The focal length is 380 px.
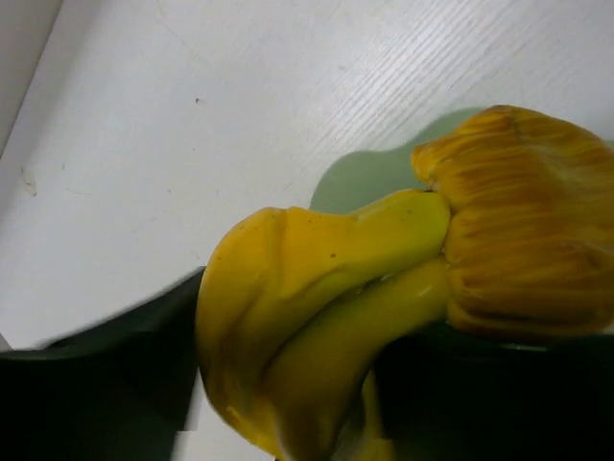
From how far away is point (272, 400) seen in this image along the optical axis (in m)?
0.09

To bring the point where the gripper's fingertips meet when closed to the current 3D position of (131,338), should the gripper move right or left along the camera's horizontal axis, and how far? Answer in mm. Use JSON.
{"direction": "left", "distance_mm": 30}

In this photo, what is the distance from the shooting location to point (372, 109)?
0.26 meters

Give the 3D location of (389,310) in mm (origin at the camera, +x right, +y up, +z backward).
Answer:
(20, -17, -84)

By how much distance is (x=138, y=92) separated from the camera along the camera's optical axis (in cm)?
33.2

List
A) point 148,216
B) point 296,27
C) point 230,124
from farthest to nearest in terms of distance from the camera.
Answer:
point 148,216 → point 230,124 → point 296,27

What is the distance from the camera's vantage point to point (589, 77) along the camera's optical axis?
0.21m

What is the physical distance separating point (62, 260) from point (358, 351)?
0.46 metres

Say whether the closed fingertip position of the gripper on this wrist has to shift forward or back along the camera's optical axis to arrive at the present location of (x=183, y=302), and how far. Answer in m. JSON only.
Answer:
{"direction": "back", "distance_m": 0.041}

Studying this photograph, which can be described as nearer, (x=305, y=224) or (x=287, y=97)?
(x=305, y=224)

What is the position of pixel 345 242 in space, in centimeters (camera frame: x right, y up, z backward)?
(1.0, -0.2, -8.4)

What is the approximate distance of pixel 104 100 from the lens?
0.35 metres

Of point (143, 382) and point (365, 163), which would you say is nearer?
point (143, 382)

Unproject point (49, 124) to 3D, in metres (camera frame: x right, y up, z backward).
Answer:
(-0.261, 0.114, -0.388)

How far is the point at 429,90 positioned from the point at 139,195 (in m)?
0.27

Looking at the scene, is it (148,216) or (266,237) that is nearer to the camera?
(266,237)

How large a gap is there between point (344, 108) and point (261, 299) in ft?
0.69

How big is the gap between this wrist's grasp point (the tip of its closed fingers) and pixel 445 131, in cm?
15.9

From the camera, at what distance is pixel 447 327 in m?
0.08

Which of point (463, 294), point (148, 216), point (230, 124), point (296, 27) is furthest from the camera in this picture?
point (148, 216)

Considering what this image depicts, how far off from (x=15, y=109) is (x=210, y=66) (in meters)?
0.26

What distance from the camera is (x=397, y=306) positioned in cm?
8.4

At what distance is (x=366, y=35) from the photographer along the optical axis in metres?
0.25

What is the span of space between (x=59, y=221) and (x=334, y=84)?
1.146ft

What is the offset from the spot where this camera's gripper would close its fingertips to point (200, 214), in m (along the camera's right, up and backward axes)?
(-0.084, 0.034, -0.190)

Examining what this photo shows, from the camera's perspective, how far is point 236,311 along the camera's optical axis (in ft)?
0.28

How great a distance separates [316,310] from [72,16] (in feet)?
1.29
